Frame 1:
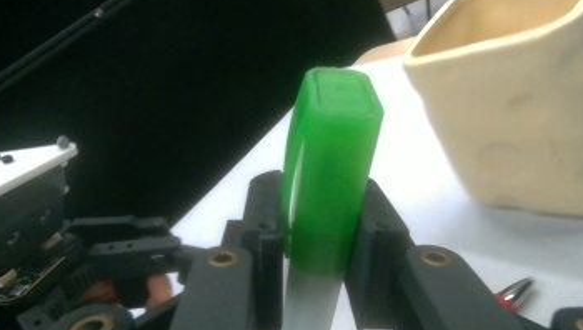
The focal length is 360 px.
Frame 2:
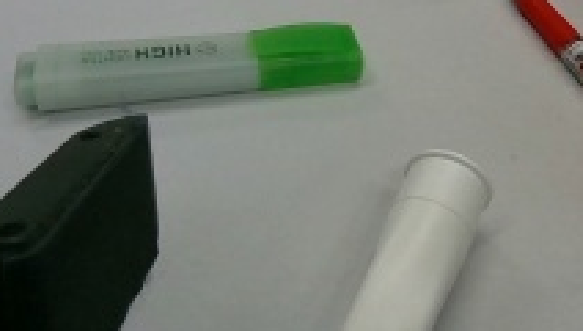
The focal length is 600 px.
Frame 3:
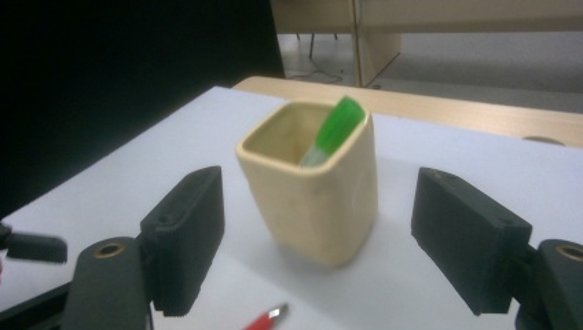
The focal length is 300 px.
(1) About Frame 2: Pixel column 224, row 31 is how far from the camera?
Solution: By my estimate, pixel column 224, row 31 is 245 mm from the camera.
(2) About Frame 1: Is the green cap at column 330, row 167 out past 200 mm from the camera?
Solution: No.
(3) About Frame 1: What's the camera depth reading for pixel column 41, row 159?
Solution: Looking through the camera, pixel column 41, row 159 is about 177 mm away.
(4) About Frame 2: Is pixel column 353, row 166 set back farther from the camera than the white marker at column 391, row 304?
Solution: Yes.
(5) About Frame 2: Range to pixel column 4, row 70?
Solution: In camera coordinates, pixel column 4, row 70 has a depth of 224 mm.
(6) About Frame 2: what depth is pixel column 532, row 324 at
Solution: Along the camera's viewing axis, pixel column 532, row 324 is 166 mm out.
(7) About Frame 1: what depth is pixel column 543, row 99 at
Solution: Seen from the camera, pixel column 543, row 99 lies at a depth of 155 mm.
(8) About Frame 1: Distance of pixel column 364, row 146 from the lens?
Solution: By my estimate, pixel column 364, row 146 is 73 mm from the camera.
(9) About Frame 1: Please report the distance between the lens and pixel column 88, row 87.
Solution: The distance from the camera to pixel column 88, row 87 is 1101 mm.
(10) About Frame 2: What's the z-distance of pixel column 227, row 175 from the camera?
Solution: The camera is separated from pixel column 227, row 175 by 196 mm.
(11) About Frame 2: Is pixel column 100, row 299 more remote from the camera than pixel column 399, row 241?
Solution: No.
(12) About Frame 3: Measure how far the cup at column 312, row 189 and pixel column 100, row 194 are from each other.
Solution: The cup at column 312, row 189 and pixel column 100, row 194 sit about 358 mm from each other.
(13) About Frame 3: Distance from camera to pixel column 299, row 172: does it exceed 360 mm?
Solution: No.
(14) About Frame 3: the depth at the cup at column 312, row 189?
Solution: From the lens, the cup at column 312, row 189 is about 186 mm away.
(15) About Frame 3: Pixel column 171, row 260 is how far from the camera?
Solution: The camera sees pixel column 171, row 260 at a depth of 67 mm.
